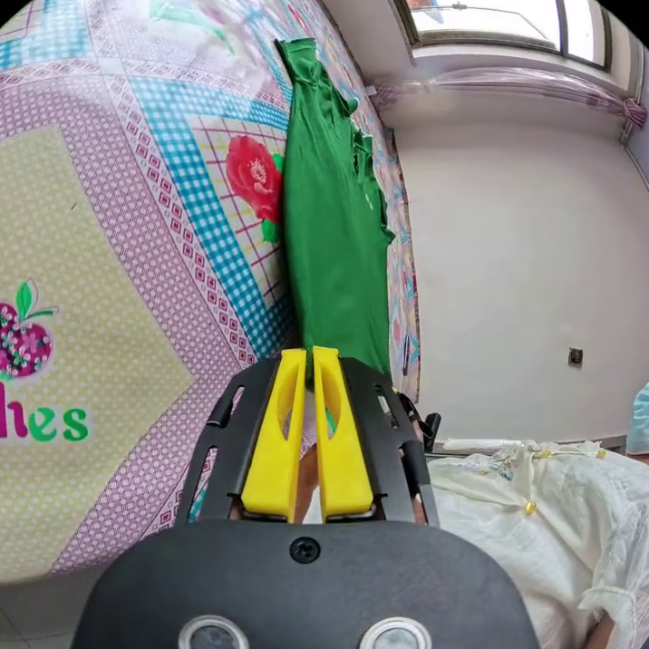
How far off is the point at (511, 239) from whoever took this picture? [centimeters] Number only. 132.1
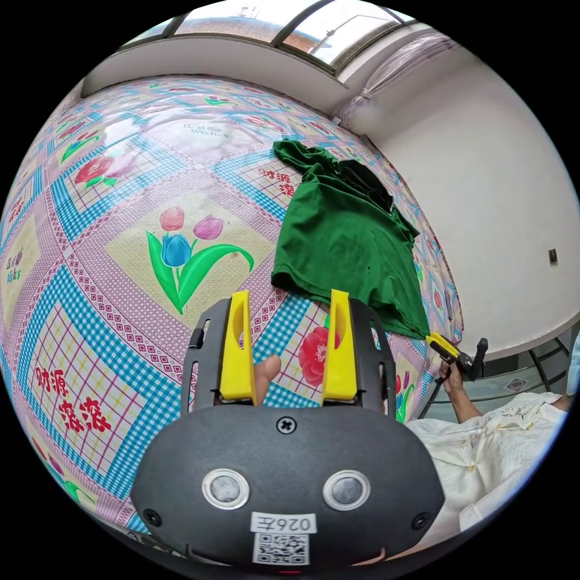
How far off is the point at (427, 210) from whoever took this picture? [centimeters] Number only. 108.9
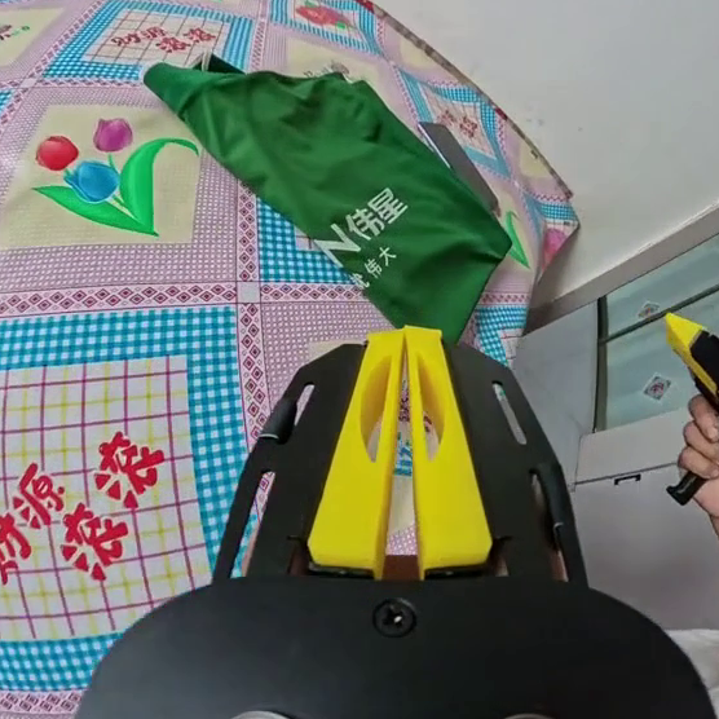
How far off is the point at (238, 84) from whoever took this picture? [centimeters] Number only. 32.8
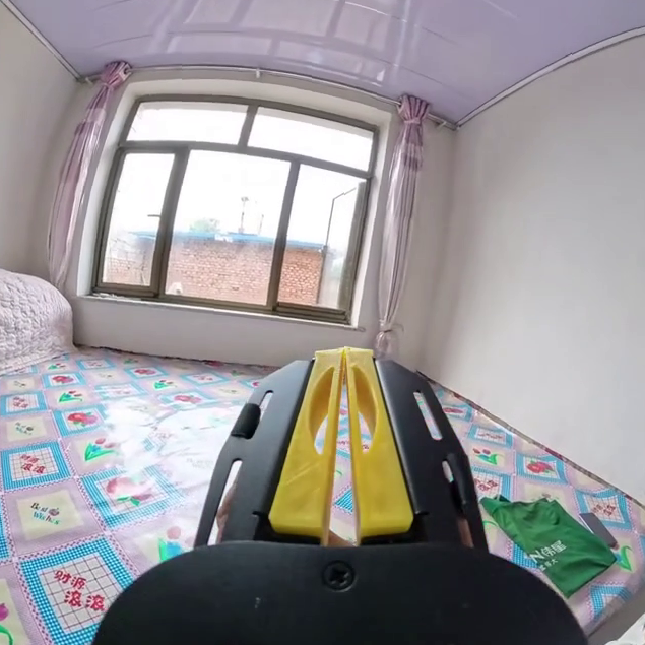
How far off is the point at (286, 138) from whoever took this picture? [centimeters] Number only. 225.6
